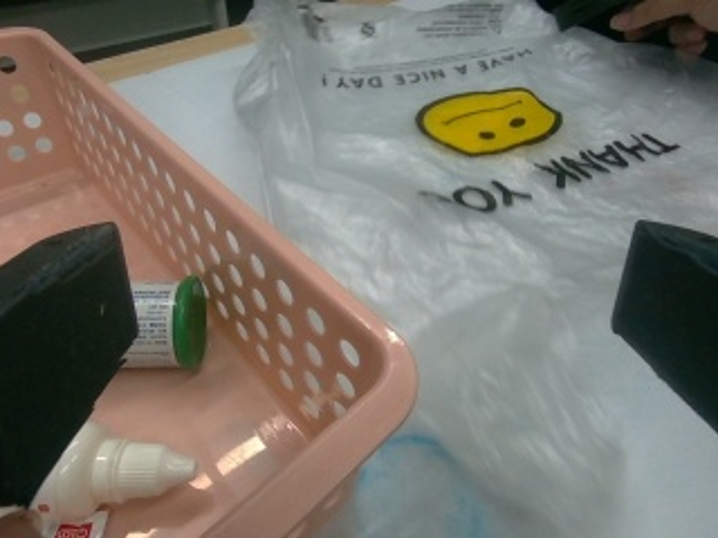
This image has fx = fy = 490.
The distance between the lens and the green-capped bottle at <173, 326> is 7.2 inches.
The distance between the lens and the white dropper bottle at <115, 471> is 6.0 inches.
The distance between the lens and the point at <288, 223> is 11.1 inches.
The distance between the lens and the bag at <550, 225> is 11.5 inches.
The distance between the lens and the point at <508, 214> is 11.7 inches.
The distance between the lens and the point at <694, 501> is 7.2 inches.
